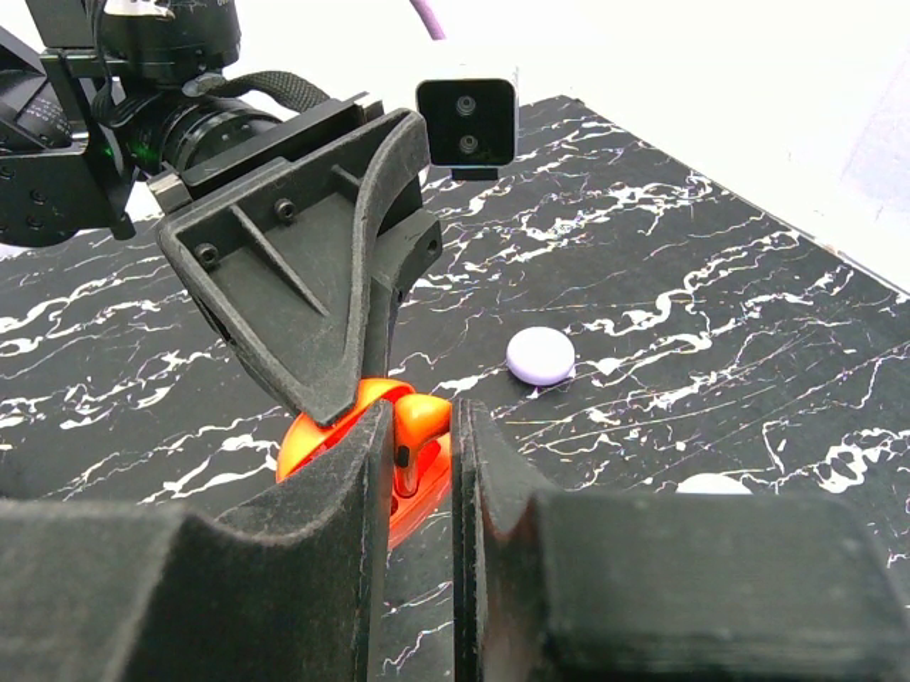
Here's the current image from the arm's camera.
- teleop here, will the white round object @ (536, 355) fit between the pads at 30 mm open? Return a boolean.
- false
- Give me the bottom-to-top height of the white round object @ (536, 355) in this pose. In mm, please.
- 22 mm
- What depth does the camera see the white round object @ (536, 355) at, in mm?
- 401 mm
